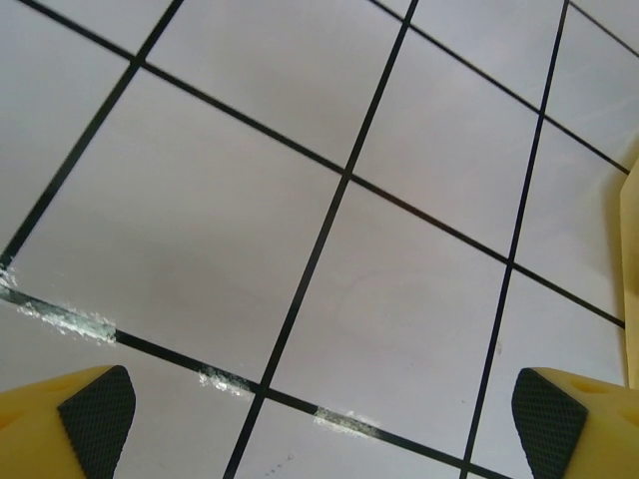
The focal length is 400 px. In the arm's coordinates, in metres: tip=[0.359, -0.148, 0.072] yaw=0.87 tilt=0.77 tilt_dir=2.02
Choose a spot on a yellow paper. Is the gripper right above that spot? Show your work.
Yellow paper: pixel (630, 258)
Spot straight below the gripper: (260, 365)
Error right in the image ≈ 0.220 m
Error up in the image ≈ 0.056 m
Image right, in the arm's axes = (cos(yaw), sin(yaw)) = (cos(0.87), sin(0.87)) = (0.645, 0.764)
Image up, in the arm's axes = (-sin(yaw), cos(yaw)) = (-0.764, 0.645)
Move = error right * image right + error up * image up = 0.220 * (0.645, 0.764) + 0.056 * (-0.764, 0.645) = (0.099, 0.204) m
Goal = tip + move = (0.359, -0.148) + (0.099, 0.204) = (0.458, 0.056) m
Distance to move = sqrt(0.099^2 + 0.204^2) = 0.227 m
Lined up (within 0.02 m)? 0.227 >= 0.02, so no
